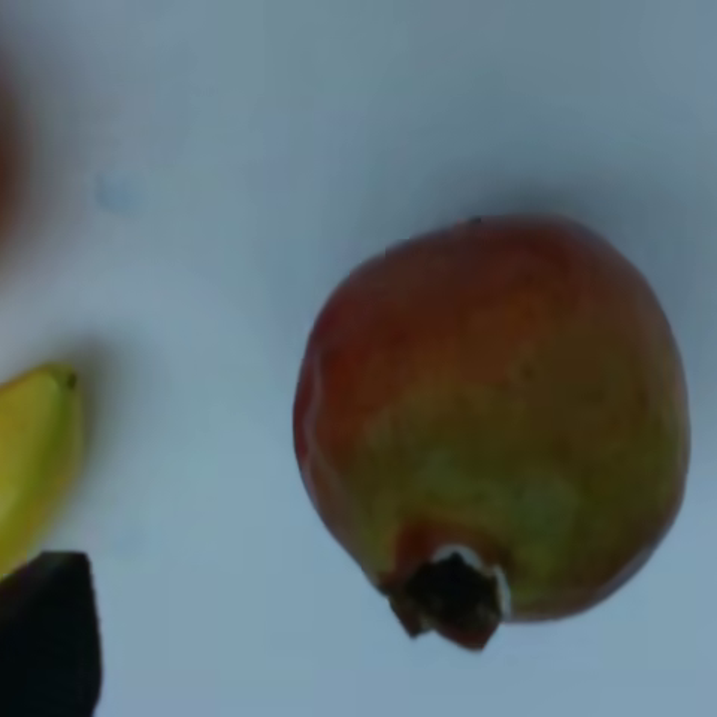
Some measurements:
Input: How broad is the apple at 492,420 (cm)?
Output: 7.7 centimetres.
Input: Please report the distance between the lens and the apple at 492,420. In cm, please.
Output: 15.2 centimetres.
